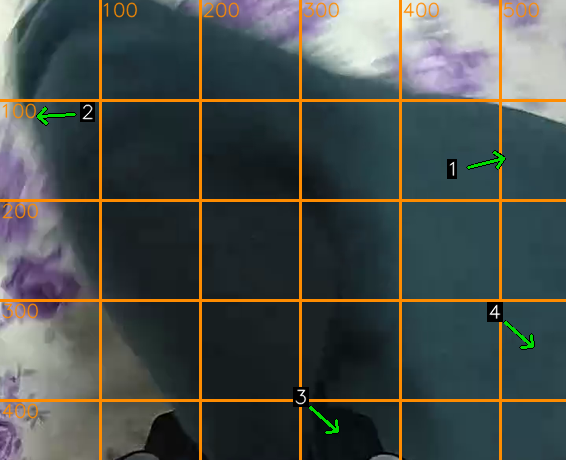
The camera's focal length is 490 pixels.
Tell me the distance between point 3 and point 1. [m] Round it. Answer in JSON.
{"answer_m": 0.14}
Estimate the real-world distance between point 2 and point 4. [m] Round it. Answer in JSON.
{"answer_m": 0.19}
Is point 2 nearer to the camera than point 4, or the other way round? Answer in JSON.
{"answer": "point 2"}
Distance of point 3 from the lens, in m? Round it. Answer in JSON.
{"answer_m": 0.09}
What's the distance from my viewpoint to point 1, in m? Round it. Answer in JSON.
{"answer_m": 0.18}
